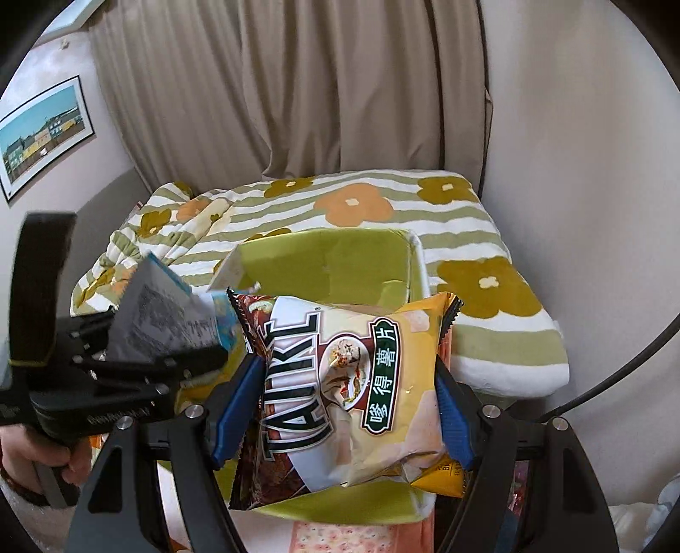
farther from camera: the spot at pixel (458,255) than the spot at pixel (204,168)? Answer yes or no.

no

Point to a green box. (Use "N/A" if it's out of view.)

(332,259)

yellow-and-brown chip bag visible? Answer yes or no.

yes

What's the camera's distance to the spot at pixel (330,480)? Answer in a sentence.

The distance from the camera to the spot at pixel (330,480) is 8.1 cm.

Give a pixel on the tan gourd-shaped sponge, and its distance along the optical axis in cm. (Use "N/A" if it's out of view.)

N/A

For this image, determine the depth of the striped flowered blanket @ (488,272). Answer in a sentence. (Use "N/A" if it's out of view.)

The camera depth at the striped flowered blanket @ (488,272) is 57.6 cm.

